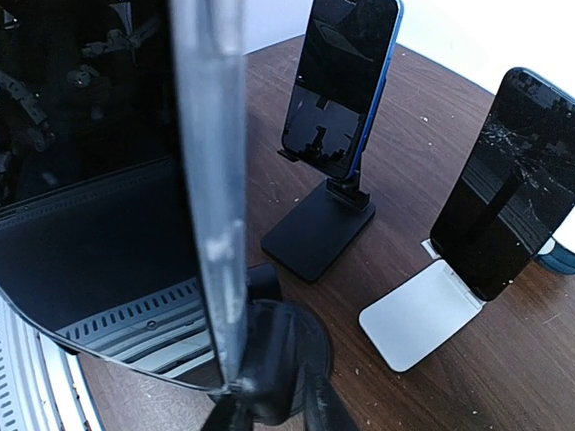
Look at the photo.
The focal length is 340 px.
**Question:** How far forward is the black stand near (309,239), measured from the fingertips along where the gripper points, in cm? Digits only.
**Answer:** 23.0

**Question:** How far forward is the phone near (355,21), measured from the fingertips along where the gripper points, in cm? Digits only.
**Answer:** 17.8

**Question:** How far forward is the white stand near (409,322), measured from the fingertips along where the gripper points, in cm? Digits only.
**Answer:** 14.2

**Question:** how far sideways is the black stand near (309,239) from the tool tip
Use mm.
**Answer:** 34 right

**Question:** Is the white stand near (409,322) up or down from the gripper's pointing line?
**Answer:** down

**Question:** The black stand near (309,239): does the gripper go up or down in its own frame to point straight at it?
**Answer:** down

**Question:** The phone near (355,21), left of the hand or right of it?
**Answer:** right

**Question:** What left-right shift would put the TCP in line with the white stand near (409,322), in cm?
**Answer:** 11.7 right

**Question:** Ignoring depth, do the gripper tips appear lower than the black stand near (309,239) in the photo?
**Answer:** yes

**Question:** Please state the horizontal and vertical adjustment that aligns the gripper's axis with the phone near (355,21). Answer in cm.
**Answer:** 5.5 right, 12.0 up

